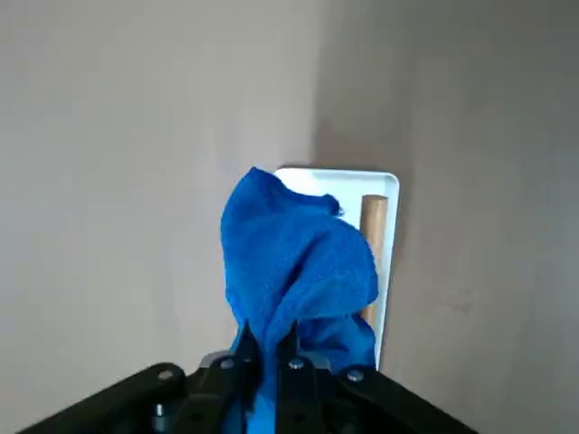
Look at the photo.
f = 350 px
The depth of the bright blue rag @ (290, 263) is 14.5 cm.
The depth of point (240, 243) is 15.8 cm.
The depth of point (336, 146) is 28.8 cm.
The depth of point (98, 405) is 8.9 cm.
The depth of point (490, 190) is 28.1 cm.
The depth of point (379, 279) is 30.7 cm.
